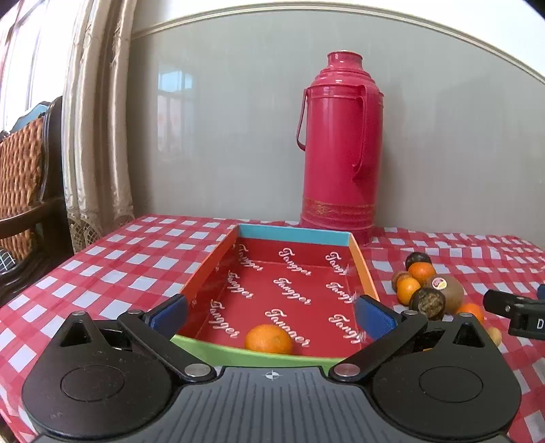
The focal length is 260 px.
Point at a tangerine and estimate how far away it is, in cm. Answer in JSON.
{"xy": [269, 338], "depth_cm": 18.8}
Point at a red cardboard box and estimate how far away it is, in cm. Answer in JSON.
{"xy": [367, 273], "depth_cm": 24.4}
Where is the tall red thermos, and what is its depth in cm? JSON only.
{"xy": [339, 147], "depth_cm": 39.1}
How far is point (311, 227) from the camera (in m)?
0.47
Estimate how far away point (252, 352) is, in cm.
14.5
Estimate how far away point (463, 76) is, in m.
0.41
